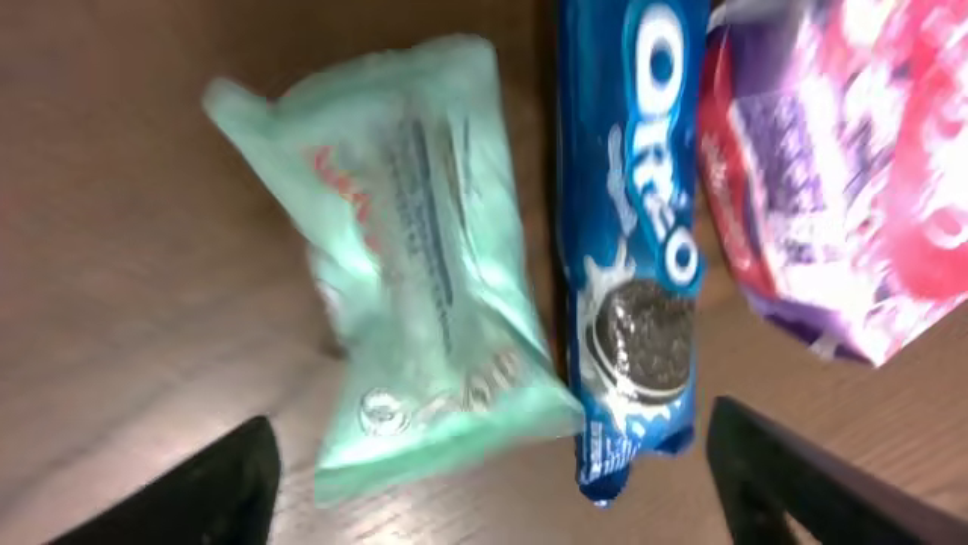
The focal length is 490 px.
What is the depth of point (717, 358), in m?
0.210
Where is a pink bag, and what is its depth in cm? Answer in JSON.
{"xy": [849, 167], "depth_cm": 14.1}
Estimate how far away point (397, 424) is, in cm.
13.9
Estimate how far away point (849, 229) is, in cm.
14.7
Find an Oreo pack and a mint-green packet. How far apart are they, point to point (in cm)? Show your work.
Oreo pack: pixel (636, 227), depth ≈ 14.7 cm
Mint-green packet: pixel (409, 273), depth ≈ 13.1 cm
Gap in the image plane ≈ 6.7 cm
Depth gap = 14.7 − 13.1 = 1.6 cm
Distance = √(gap in the image plane² + depth gap²) = √(6.7² + 1.6²) = 6.9 cm
